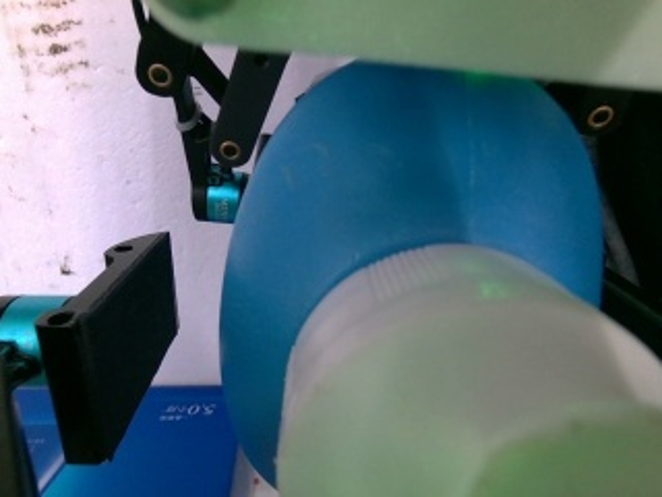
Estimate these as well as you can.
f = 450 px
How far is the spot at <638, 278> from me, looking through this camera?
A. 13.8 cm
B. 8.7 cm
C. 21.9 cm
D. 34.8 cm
D

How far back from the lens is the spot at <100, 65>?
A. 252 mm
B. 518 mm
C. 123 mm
A

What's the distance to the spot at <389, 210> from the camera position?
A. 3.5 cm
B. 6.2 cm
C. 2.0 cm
B

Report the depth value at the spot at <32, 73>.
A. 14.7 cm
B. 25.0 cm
B

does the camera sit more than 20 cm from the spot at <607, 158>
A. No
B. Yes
B

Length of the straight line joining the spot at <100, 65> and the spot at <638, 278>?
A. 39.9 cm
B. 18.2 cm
A

